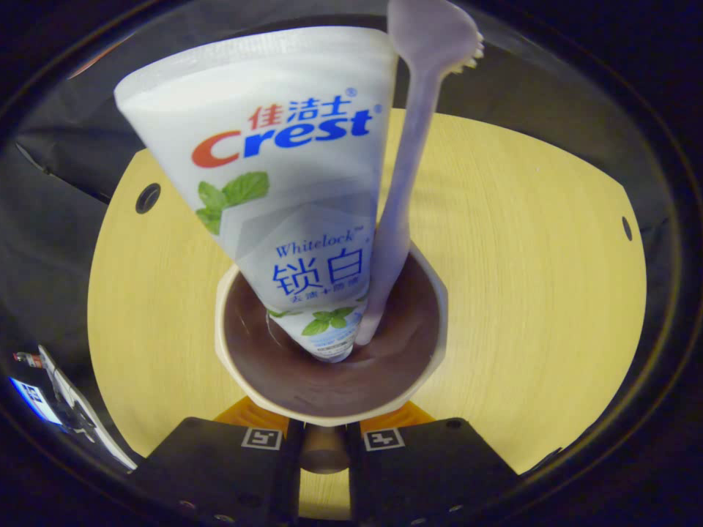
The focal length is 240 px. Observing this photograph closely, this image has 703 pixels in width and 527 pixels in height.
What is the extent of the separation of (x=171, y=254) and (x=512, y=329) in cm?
40.8

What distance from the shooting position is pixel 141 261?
0.782 ft

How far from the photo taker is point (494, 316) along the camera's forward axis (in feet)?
0.64

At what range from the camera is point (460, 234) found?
0.21 m

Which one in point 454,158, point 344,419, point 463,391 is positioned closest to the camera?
point 344,419

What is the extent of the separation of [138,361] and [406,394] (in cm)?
36.4

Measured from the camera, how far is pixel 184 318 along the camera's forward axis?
21.8 centimetres

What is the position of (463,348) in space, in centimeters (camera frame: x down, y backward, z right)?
(8.7, -19.0, 10.6)

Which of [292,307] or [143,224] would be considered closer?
[292,307]

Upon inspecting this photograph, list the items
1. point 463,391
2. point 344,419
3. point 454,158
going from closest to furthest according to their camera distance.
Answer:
point 344,419 < point 463,391 < point 454,158

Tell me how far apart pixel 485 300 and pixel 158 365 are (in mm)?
398

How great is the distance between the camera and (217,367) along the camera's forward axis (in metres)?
0.20

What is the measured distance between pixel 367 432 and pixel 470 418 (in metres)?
0.21

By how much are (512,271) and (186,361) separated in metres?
0.38

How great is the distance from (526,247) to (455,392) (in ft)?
0.62

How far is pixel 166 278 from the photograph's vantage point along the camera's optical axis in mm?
231

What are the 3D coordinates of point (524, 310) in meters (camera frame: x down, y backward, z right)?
(0.054, -0.196, 0.187)

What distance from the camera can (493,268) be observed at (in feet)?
0.68

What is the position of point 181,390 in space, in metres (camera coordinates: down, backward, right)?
(0.183, -0.196, -0.209)

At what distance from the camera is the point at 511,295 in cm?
20.1

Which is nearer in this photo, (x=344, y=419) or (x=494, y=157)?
(x=344, y=419)

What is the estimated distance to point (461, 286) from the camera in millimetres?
202

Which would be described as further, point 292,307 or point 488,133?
point 488,133
